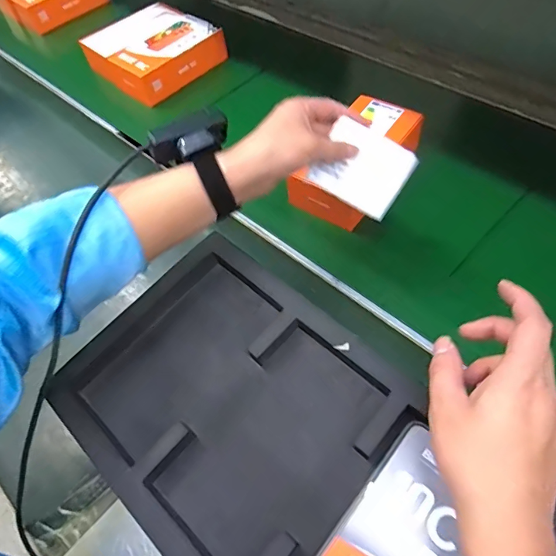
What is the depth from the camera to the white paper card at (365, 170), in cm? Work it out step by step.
Edges: (329, 133), (408, 179)
Actual size parallel to the image plane ≈ 8.9 cm
Size in pixels = √((408 − 329)² + (179 − 133)²) = 91 px
Focal length ≈ 430 px
Distance = focal length × actual size / size in pixels = 430 × 8.9 / 91 = 42.1 cm
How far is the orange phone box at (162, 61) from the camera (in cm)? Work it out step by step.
Edges: (105, 78), (213, 25)
Actual size parallel to the image plane ≈ 22.6 cm
Size in pixels = √((213 − 105)² + (78 − 25)²) = 120 px
Distance = focal length × actual size / size in pixels = 430 × 22.6 / 120 = 81.0 cm
